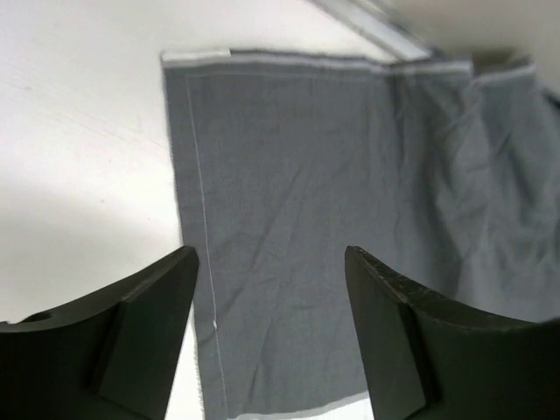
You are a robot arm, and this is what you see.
Prompt: From the spot at (404,223), how far is the spot at (118,320)?
A. 30.6 cm B. 14.5 cm C. 3.3 cm D. 6.9 cm
Response: A

Prompt: From the spot at (487,142), how far is the spot at (410,142)?
A. 8.4 cm B. 17.0 cm
Response: A

Prompt: From the spot at (293,31), how far is the spot at (290,375)?
A. 31.2 cm B. 15.0 cm C. 133.7 cm D. 64.6 cm
Response: A

Prompt: Is the spot at (404,223) nearer to the camera than the spot at (118,320), or the other way round?
A. the spot at (118,320) B. the spot at (404,223)
Response: A

Prompt: Which one is farther, camera-wise: the spot at (487,142) or the spot at (252,207)?
A. the spot at (487,142) B. the spot at (252,207)
Response: A

Prompt: Let me know the depth of the spot at (410,142).
A. 110.6 cm B. 61.2 cm C. 200.0 cm D. 33.8 cm
Response: D

Prompt: Is the spot at (290,375) less than 70 cm from the camera?
A. No B. Yes
Response: B

Prompt: What's the range from the camera to the spot at (293,31)?
A. 30.3 cm B. 16.7 cm C. 5.1 cm D. 9.2 cm
Response: A

